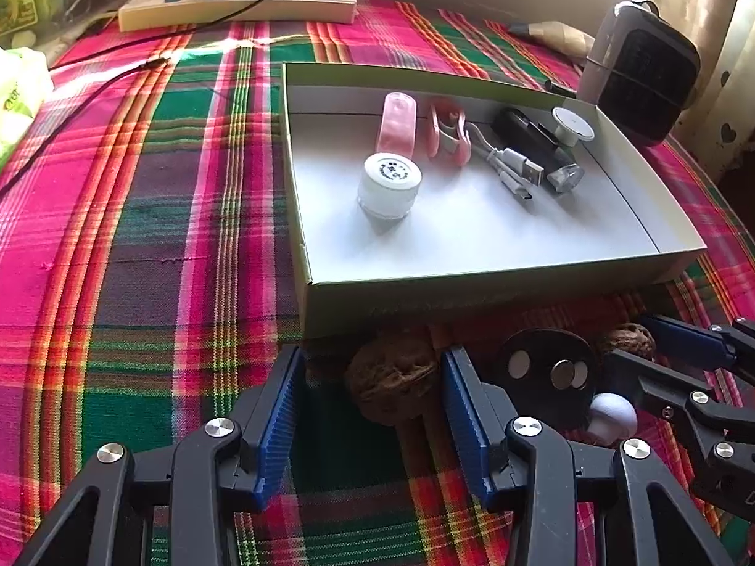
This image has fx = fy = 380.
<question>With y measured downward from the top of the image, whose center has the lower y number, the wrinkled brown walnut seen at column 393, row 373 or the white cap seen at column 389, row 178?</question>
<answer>The white cap.</answer>
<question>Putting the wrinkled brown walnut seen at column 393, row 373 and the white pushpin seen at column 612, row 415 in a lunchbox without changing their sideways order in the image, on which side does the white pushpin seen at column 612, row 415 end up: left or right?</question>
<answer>Right.</answer>
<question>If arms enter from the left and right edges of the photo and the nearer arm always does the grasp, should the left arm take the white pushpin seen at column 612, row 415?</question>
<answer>No.</answer>
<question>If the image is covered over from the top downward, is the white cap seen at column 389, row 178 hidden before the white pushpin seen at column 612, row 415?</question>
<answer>Yes.</answer>
